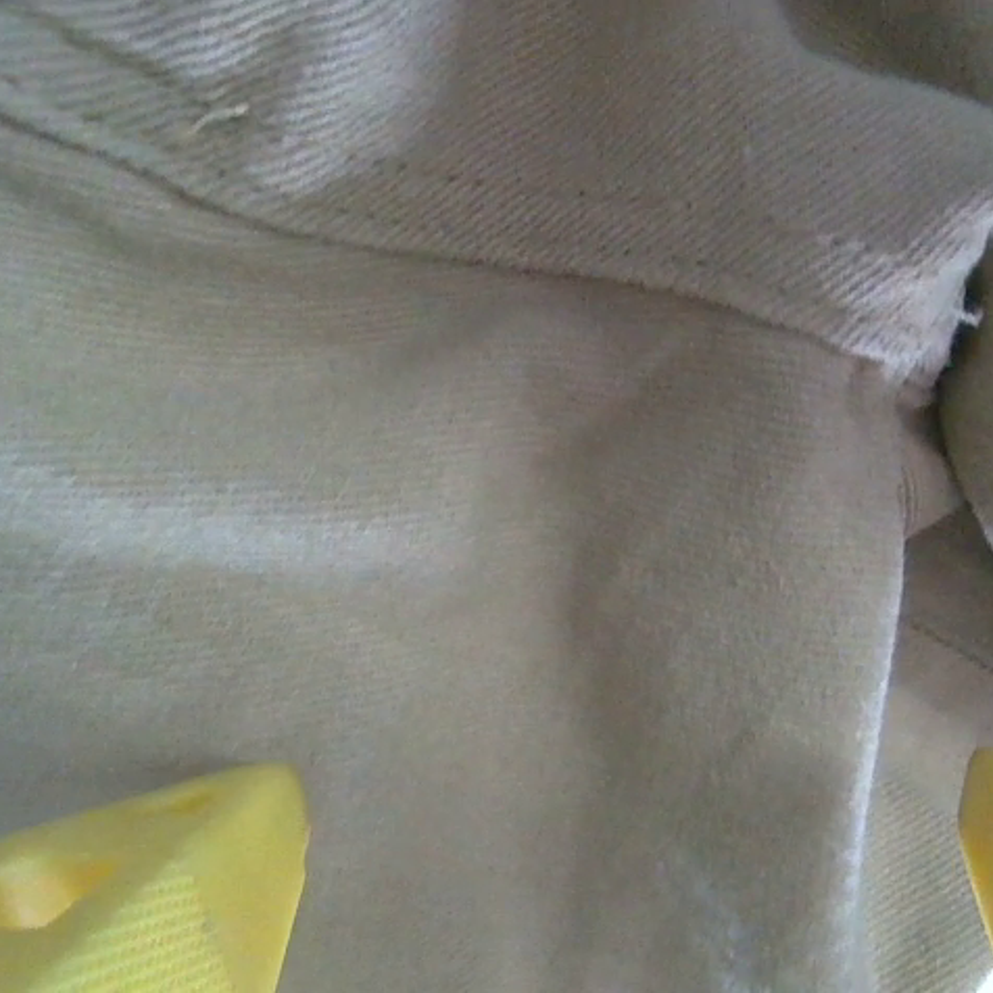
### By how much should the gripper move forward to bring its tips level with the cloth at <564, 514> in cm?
2.8

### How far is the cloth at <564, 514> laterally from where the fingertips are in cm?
0.8 to the left

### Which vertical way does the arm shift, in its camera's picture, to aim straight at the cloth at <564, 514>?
up

